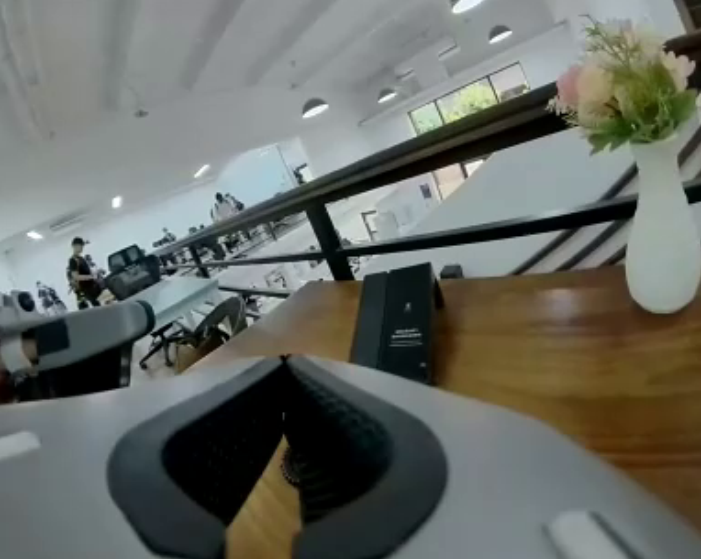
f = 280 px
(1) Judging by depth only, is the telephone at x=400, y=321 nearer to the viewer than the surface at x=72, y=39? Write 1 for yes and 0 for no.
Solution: 1
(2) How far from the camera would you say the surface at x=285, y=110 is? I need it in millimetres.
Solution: 5058 millimetres
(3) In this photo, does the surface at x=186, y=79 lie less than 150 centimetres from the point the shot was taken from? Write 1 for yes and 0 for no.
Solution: 0
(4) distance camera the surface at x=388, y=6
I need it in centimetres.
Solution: 341.2 centimetres
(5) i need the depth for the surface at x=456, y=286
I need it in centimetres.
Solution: 61.7 centimetres
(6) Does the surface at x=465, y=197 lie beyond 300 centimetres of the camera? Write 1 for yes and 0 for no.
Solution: 0
